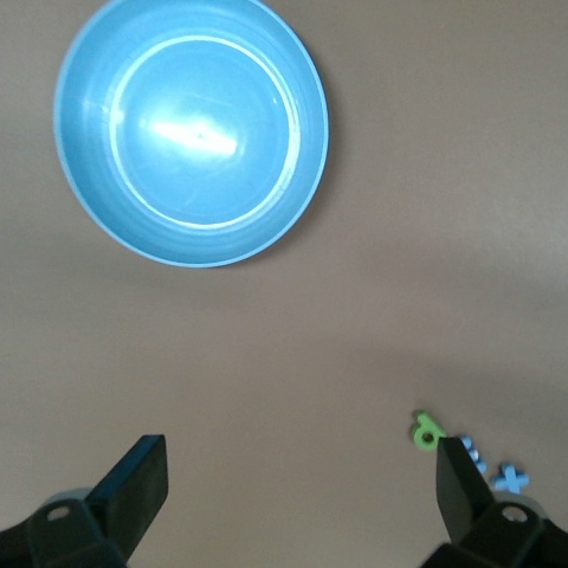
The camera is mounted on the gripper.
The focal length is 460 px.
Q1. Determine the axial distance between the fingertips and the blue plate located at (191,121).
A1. 20.0 centimetres

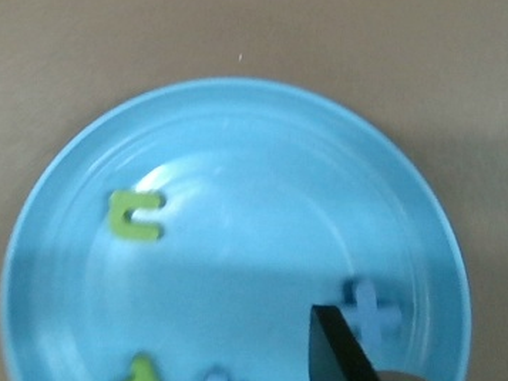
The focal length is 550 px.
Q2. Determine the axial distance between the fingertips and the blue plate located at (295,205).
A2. 9.3 centimetres

